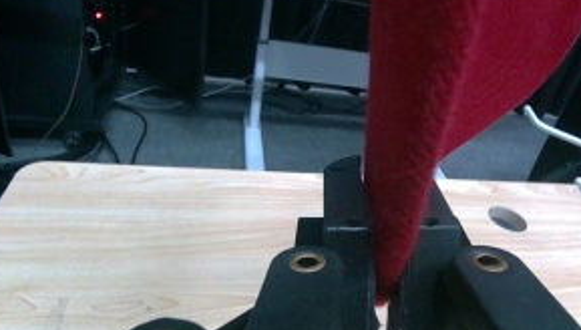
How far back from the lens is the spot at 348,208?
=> 8.7cm.
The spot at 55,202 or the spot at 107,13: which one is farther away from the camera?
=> The spot at 107,13.
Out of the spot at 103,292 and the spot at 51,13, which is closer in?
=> The spot at 103,292.
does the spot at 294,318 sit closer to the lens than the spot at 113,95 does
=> Yes.
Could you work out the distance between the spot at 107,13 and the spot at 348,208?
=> 180.1cm.
